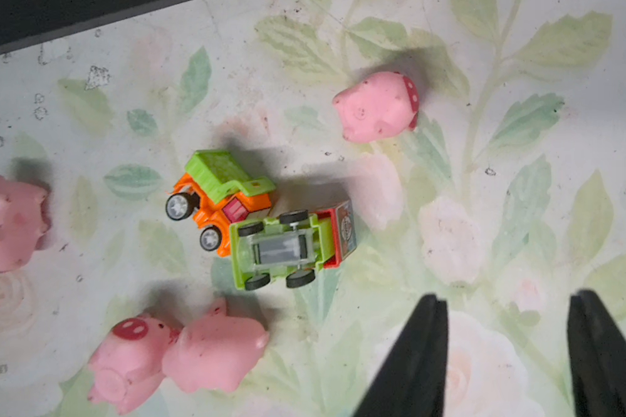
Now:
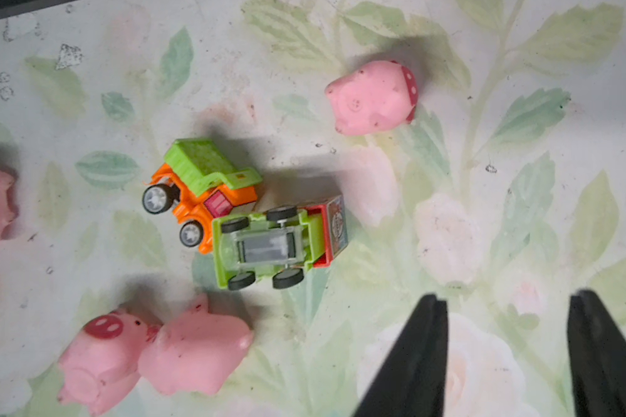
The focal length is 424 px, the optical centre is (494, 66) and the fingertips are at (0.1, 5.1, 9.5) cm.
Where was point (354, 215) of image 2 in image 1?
[362, 219]
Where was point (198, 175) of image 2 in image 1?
[216, 183]
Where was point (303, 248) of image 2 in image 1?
[314, 250]
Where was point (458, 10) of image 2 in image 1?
[456, 22]
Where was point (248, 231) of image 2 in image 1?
[263, 235]
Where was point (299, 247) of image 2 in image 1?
[310, 249]
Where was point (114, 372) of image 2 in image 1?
[140, 371]
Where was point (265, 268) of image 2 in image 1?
[279, 269]
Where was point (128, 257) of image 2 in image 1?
[152, 264]
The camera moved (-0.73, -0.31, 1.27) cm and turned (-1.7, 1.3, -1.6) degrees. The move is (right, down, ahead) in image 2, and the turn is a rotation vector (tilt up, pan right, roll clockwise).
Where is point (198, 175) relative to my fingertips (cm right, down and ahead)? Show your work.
Same point in image 1: (216, 183)
Lens distortion: small
With the camera's turn undone = (216, 183) rotated by (1.7, -1.3, 1.6) degrees = (201, 163)
Disparity in y = 163 - 175 = -12 px
Pixels from centre = 163 - 66 = 97 px
Depth = (focal length × move down - pixels from centre × move ahead) / disparity = (424 × (-0.31) - 97 × 1.27) / (-12) = (-131.44 - 123.19) / (-12) = -254.63 / (-12) = 21.2 cm
Right of the camera ≈ -14.9 cm
Down from the camera ≈ 5.1 cm
From the fingertips = (right, down, depth) - fingertips = (-14.9, 5.1, 21.2) - (0.1, 5.1, 9.5) = (-15.0, 0.0, 11.7) cm
Between the fingers? no
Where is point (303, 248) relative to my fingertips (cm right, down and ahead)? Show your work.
Same point in image 1: (314, 250)
Lens distortion: small, but non-square pixels can throw off triangulation
Depth by eye ≈ 19.6 cm
Right of the camera ≈ -8.9 cm
Down from the camera ≈ 7.9 cm
From the fingertips = (right, down, depth) - fingertips = (-8.9, 7.9, 19.6) - (0.1, 5.1, 9.5) = (-9.0, 2.8, 10.1) cm
Between the fingers? no
